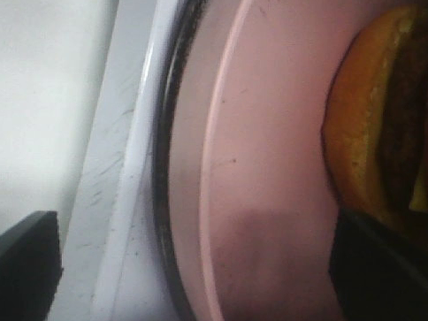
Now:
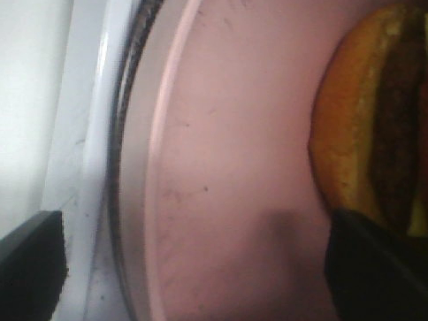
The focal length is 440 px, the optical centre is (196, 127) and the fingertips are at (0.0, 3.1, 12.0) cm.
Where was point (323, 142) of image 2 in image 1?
[336, 126]
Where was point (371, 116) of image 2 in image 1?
[383, 102]
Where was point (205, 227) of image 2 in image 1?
[232, 195]
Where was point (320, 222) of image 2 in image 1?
[327, 201]
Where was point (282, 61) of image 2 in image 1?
[305, 51]
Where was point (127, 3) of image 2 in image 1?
out of view
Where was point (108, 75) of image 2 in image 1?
[158, 53]
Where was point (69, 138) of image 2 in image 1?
[115, 110]
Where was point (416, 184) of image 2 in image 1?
[420, 164]
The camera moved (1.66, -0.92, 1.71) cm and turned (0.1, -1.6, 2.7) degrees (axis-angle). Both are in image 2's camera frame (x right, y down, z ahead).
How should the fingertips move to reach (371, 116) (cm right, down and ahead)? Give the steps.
In image 1: (383, 102)
Lens distortion: small
With the camera's turn undone = (383, 102) rotated by (-0.1, 1.6, -2.7) degrees = (396, 93)
Parallax in x = 396 - 371 = 25 px
Pixels from centre = 396 - 196 = 200 px
Depth = (focal length × move right - pixels from centre × move ahead) / parallax = (440 × 1.66 - 200 × 1.71) / 25 = (730.4 - 342) / 25 = 388.4 / 25 = 15.5 cm
Right of the camera = (x - centre x) × depth / focal length = (371 - 196) × 15.5 / 440 = 6.2 cm
Down from the camera = (y - centre y) × depth / focal length = (116 - 127) × 15.5 / 440 = -0.4 cm
Offset = (right, down, depth) - fingertips = (6.2, -0.4, 15.5) - (0.0, 3.1, 12.0) = (6.2, -3.5, 3.5) cm
Between the fingers? no
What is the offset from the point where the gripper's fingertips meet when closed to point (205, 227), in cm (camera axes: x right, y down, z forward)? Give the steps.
In image 1: (232, 195)
Lens distortion: small
With the camera's turn undone = (232, 195) rotated by (-0.1, 1.6, -2.7) degrees = (248, 194)
Parallax in x = 248 - 205 = 43 px
Pixels from centre = 248 - 196 = 52 px
Depth = (focal length × move right - pixels from centre × move ahead) / parallax = (440 × 1.66 - 52 × 1.71) / 43 = (730.4 - 88.92) / 43 = 641.48 / 43 = 14.9 cm
Right of the camera = (x - centre x) × depth / focal length = (205 - 196) × 14.9 / 440 = 0.3 cm
Down from the camera = (y - centre y) × depth / focal length = (227 - 127) × 14.9 / 440 = 3.4 cm
Offset = (right, down, depth) - fingertips = (0.3, 3.4, 14.9) - (0.0, 3.1, 12.0) = (0.3, 0.3, 2.9) cm
Between the fingers? no
